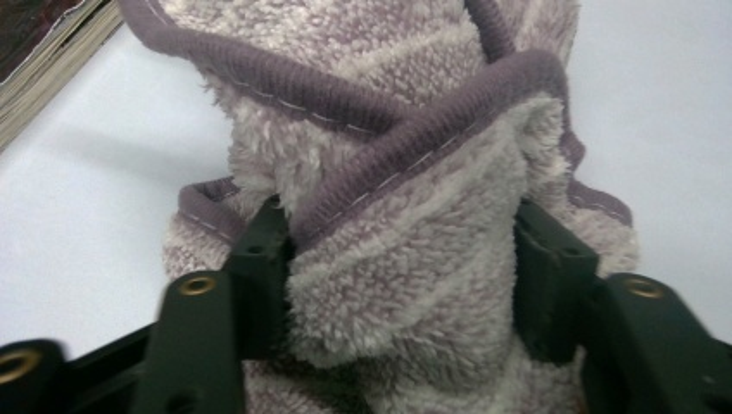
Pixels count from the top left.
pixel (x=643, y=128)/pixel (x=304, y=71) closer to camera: Pixel (x=304, y=71)
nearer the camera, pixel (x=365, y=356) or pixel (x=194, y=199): Pixel (x=365, y=356)
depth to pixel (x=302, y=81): 7 cm
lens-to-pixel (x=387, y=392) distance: 7 cm
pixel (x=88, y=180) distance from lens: 13 cm
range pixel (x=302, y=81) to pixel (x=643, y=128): 13 cm
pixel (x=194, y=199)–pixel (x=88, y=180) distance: 7 cm
